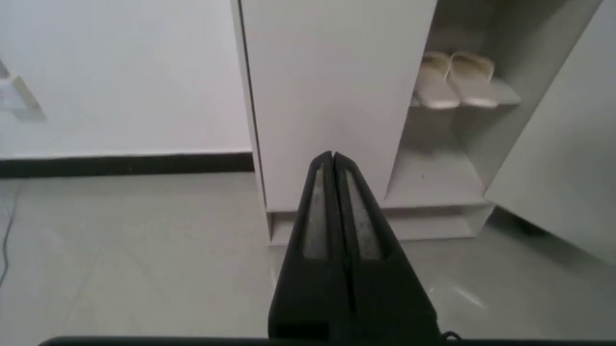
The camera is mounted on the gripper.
**How far is the spot at (137, 274) from me, looking through this camera?**
It's 766 millimeters away.

**What depth does the camera see the spot at (106, 81) at?**
Looks like 791 millimeters.

**Report the depth value at the spot at (550, 174).**
621 millimeters or so.

**Find how much deeper the spot at (230, 60) is than the spot at (525, 44) in this image.**
Roughly 148 millimeters farther from the camera.

**How far away does the spot at (179, 312) sit from the point where this was shot?**
706 millimeters from the camera.

